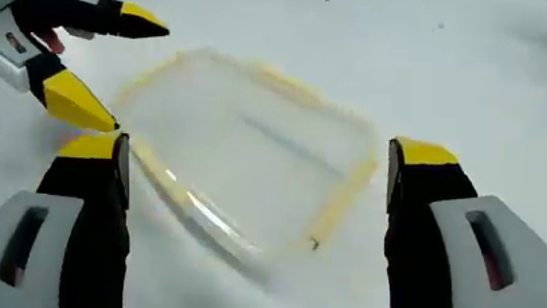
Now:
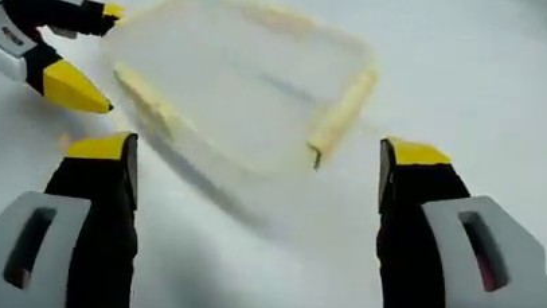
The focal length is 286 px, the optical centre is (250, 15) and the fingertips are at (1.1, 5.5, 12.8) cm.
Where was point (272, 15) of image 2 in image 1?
[280, 82]
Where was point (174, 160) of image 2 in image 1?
[183, 219]
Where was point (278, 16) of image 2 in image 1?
[286, 85]
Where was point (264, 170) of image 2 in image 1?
[268, 251]
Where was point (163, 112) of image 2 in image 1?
[175, 193]
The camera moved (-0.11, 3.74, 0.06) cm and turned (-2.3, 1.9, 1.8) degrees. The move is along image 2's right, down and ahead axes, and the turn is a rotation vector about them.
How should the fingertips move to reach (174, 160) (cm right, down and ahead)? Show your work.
In image 1: (183, 219)
Lens distortion: too large to triangulate
Depth ≈ 17.6 cm
Right of the camera ≈ -5.3 cm
Down from the camera ≈ 10.1 cm
From the fingertips = (right, down, depth) - fingertips = (-5.3, 10.1, 17.6) - (1.1, 5.5, 12.8) = (-6.4, 4.6, 4.8) cm
If I closed now, would that point be between the fingertips? no
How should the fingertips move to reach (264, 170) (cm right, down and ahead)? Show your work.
In image 1: (268, 251)
Lens distortion: too large to triangulate
Depth ≈ 16.5 cm
Right of the camera ≈ 0.9 cm
Down from the camera ≈ 9.9 cm
From the fingertips = (right, down, depth) - fingertips = (0.9, 9.9, 16.5) - (1.1, 5.5, 12.8) = (-0.2, 4.4, 3.7) cm
If I closed now, would that point be between the fingertips? no
